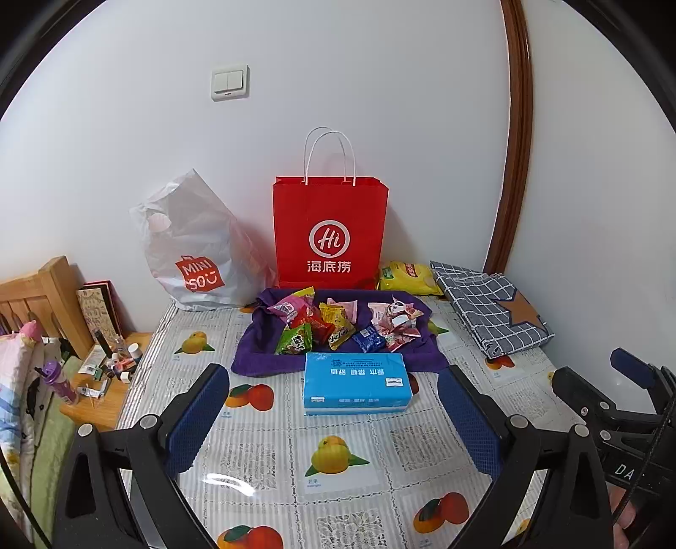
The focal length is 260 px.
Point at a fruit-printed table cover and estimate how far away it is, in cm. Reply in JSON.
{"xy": [275, 477], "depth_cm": 26.8}
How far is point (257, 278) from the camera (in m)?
0.561
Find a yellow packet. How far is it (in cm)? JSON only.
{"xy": [407, 277], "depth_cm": 63.4}
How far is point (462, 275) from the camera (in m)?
0.697
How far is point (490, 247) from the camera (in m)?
0.747
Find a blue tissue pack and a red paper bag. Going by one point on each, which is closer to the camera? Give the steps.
Blue tissue pack: at (341, 382), depth ≈ 34.7 cm
Red paper bag: at (329, 221), depth ≈ 50.8 cm
Comparison: 34.7 < 50.8
Closer: blue tissue pack
